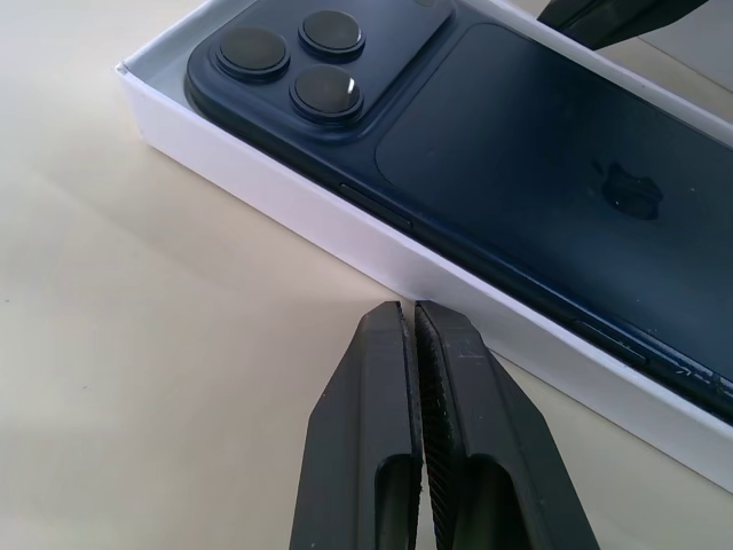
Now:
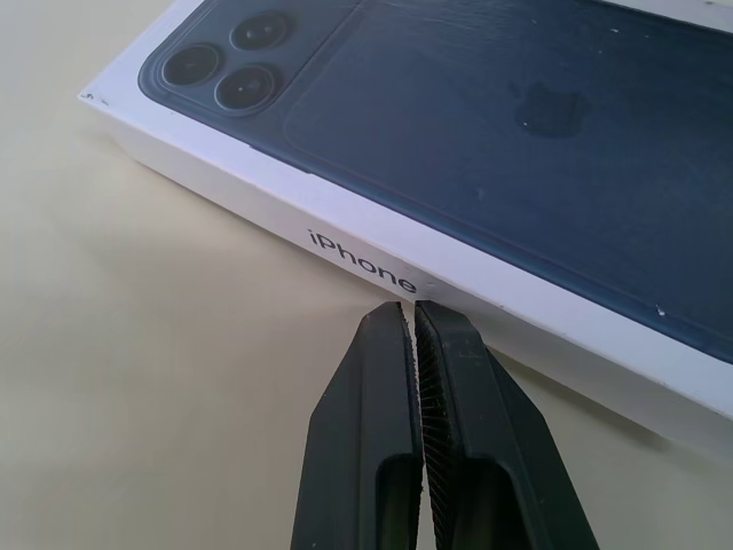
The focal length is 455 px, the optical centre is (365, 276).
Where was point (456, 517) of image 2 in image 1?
on the gripper
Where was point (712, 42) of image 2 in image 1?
out of view
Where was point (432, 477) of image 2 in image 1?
on the gripper
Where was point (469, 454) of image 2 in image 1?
on the gripper
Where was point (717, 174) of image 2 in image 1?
out of view
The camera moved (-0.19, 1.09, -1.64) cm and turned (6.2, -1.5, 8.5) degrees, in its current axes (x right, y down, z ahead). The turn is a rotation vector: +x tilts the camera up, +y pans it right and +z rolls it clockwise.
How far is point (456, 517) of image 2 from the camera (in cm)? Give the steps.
Match in image 1: it moves with the camera, so can't triangulate
Depth ~ 6.2 cm
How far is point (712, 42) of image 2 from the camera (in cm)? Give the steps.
Match in image 1: out of view, so can't triangulate
Depth ~ 10.2 cm
